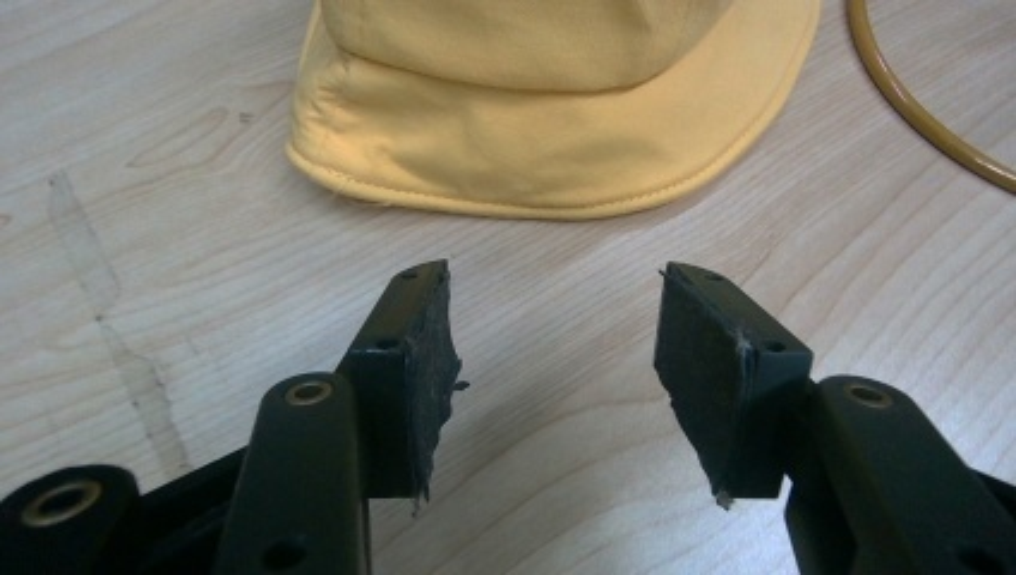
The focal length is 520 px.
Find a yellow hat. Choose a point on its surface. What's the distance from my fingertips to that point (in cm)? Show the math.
Where the fingertips would meet: at (552, 322), depth ≈ 11.4 cm
Yellow hat: at (513, 109), depth ≈ 14.2 cm
Forward = object depth - fingertip depth = 14.2 - 11.4 = 2.8 cm
Right of the fingertips ≈ -0.8 cm
Down from the fingertips ≈ -5.7 cm
Distance = √(forward² + right² + down²) = √(2.8² + (-0.8)² + (-5.7)²) = 6.4 cm
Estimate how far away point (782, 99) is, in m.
0.182
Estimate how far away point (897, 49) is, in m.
0.196
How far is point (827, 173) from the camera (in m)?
0.176
